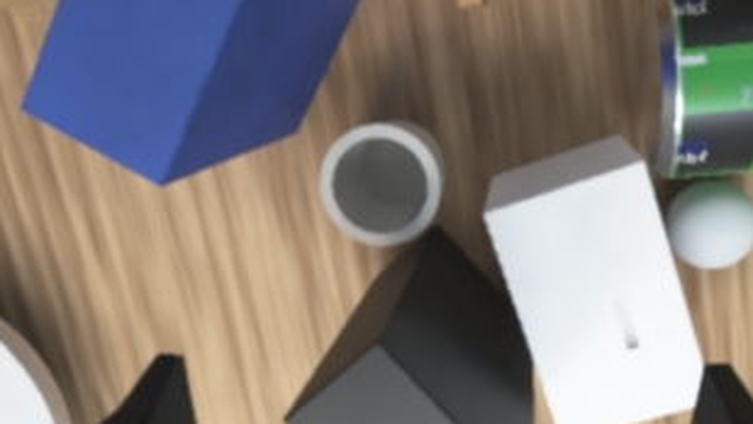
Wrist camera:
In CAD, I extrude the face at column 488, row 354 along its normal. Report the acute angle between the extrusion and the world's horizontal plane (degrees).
0 degrees.
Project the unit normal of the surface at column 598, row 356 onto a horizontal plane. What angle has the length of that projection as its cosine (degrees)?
90 degrees.
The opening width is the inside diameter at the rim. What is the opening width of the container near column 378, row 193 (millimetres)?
35 mm.
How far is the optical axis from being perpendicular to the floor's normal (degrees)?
74 degrees.
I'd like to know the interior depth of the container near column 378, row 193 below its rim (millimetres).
40 mm.
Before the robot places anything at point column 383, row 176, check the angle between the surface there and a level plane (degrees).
0 degrees.
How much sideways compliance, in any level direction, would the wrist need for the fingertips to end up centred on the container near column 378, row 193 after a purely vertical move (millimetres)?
43 mm.
